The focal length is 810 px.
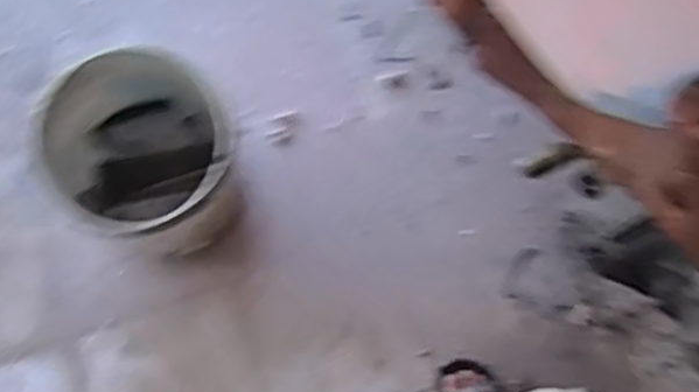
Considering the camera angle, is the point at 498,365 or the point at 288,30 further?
the point at 288,30

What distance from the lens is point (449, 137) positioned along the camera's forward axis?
1522mm

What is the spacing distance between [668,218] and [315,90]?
2.437 feet

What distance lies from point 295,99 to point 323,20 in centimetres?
17.5

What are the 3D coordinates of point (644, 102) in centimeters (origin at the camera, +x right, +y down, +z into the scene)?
(24.1, -7.7, 66.7)

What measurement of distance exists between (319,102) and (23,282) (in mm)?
645

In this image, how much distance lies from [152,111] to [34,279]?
1.247 ft

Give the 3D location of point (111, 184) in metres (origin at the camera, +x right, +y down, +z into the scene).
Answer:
(-0.414, -0.019, 1.385)

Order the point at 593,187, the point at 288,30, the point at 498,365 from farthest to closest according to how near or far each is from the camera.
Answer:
the point at 288,30
the point at 498,365
the point at 593,187

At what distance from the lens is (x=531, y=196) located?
1475 mm

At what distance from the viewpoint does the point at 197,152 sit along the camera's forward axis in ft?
4.765

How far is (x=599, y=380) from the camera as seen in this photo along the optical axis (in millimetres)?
1389

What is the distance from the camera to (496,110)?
1.507m

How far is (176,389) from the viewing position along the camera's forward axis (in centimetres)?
138.9

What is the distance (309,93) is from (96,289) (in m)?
0.546

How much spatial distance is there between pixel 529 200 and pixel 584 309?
0.698 feet

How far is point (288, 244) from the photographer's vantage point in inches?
57.28

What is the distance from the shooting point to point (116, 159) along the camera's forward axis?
137.7 centimetres

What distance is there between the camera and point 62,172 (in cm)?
132.7

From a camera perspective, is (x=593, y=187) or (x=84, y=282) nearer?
(x=593, y=187)

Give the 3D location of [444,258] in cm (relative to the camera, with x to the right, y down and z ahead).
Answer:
(17.0, 11.2, 147.1)

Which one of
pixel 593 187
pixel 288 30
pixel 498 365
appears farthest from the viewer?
pixel 288 30
